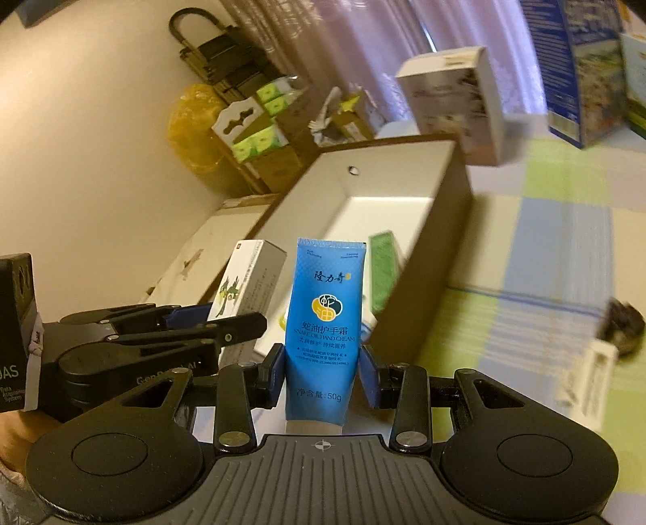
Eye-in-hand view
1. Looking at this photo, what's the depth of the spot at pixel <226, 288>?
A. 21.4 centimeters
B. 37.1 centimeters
A
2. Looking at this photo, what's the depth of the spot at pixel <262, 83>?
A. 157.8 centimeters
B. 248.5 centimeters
A
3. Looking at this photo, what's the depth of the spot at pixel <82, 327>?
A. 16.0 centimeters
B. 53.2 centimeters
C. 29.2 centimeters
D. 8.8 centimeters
A
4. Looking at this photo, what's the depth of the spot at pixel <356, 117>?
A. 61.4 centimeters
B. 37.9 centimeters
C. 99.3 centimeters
C
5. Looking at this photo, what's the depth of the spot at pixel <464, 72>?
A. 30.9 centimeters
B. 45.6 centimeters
A
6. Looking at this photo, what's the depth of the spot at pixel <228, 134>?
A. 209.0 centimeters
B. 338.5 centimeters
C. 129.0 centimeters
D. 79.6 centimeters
C
